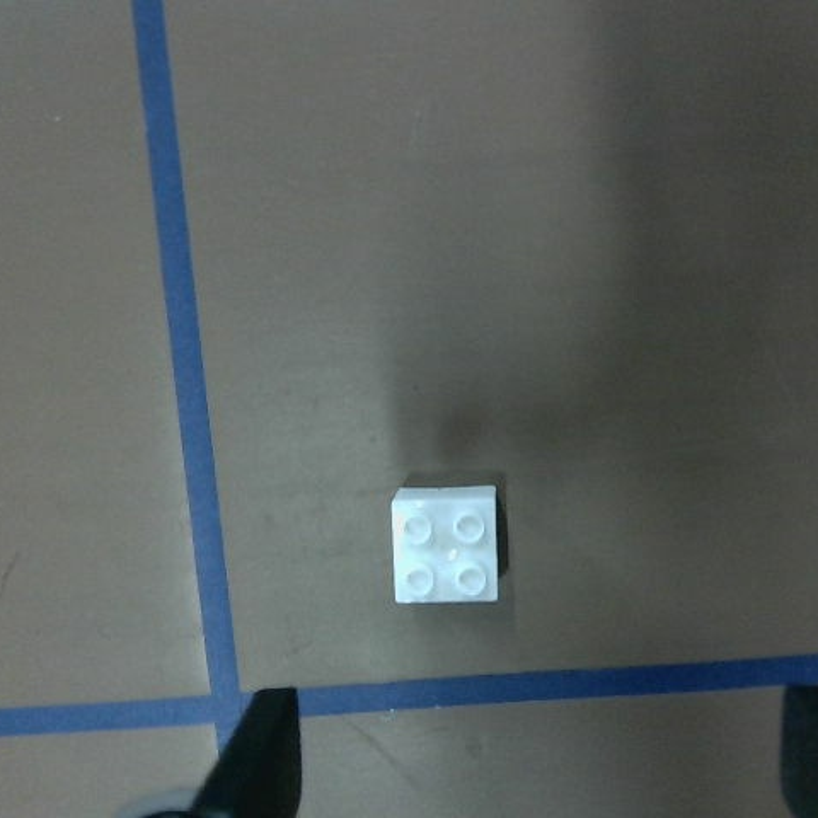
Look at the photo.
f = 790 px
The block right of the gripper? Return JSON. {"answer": false}
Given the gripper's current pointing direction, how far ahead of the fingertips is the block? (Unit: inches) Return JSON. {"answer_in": 3.3}
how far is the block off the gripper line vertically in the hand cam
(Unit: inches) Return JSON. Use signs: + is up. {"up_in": 0.5}
